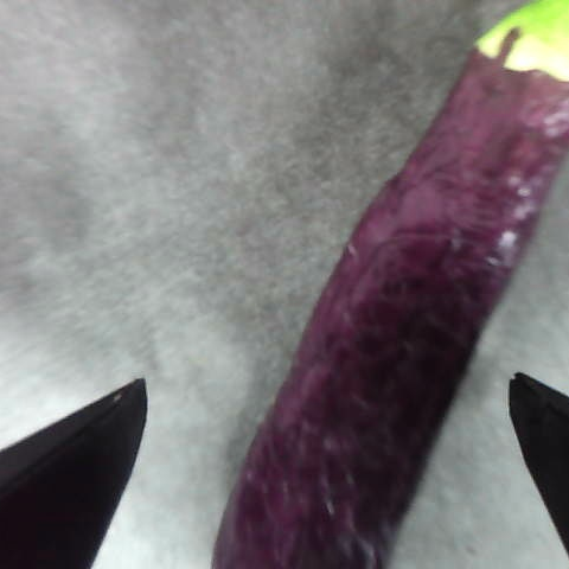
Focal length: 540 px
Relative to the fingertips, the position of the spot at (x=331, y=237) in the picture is higher.
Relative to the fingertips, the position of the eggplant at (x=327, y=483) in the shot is lower.
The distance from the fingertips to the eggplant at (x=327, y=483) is 0.025 m.
